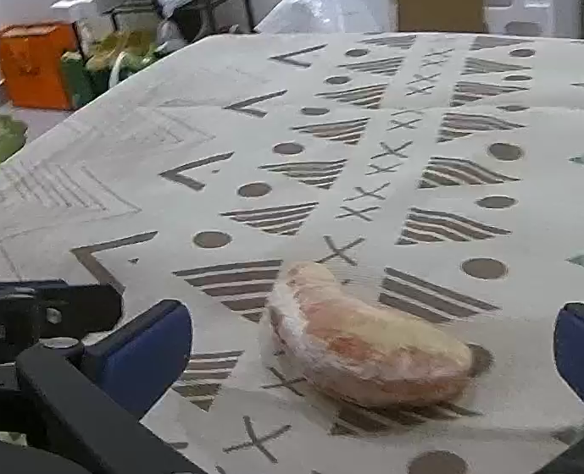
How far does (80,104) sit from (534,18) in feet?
5.33

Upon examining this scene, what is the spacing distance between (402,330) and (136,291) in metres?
0.13

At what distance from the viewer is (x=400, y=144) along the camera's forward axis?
0.35 meters

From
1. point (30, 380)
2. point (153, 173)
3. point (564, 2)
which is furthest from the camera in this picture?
point (564, 2)

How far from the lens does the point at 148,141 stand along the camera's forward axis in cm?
41.1

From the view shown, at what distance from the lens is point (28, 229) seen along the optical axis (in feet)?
1.13

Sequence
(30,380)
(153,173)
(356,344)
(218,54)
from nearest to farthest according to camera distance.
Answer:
(30,380), (356,344), (153,173), (218,54)

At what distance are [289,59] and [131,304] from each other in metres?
0.27

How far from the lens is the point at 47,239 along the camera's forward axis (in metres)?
0.33

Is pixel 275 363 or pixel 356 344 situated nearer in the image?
pixel 356 344

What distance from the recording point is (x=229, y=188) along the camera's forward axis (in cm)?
34.1

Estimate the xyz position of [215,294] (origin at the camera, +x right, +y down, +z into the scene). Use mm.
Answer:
(-33, 25, 275)

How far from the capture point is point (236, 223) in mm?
309

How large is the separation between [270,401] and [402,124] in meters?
0.20

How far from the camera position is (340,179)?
329mm

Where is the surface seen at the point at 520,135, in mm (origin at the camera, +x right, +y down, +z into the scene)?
(125, -55, 328)

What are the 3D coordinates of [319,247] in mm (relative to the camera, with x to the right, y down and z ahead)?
(12, 5, 281)

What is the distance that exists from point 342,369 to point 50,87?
8.038 feet

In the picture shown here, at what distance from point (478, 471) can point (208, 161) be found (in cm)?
24.6

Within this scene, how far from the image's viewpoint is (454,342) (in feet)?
0.72

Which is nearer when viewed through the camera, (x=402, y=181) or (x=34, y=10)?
(x=402, y=181)

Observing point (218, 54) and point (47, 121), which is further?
point (47, 121)

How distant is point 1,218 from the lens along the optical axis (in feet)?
1.18
